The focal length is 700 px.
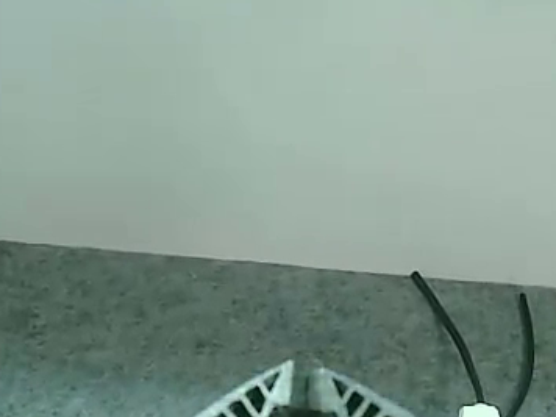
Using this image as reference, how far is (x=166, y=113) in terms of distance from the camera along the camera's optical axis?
407 mm

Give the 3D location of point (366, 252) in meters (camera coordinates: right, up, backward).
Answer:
(0.057, -0.028, -0.450)

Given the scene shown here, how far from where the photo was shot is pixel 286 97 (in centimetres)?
38.6

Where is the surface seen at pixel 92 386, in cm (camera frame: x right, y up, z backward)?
(-10.1, -9.8, -40.2)

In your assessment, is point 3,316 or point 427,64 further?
point 3,316

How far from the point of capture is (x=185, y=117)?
40.7cm

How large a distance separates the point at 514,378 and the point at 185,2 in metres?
0.27

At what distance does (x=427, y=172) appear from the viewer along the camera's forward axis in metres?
0.40

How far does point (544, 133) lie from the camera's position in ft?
1.22

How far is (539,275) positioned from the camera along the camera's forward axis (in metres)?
0.44

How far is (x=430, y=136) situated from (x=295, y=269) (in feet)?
0.44

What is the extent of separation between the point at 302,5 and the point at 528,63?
0.12 m

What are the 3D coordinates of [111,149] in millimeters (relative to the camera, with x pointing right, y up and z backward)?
(-96, 34, -430)

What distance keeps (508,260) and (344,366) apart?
12.8 cm

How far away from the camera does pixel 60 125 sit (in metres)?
0.42

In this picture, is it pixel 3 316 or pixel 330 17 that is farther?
pixel 3 316

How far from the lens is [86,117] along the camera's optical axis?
0.42 meters

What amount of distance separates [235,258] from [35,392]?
143 millimetres

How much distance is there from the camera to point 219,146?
0.42m

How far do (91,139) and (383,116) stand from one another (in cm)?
17.0
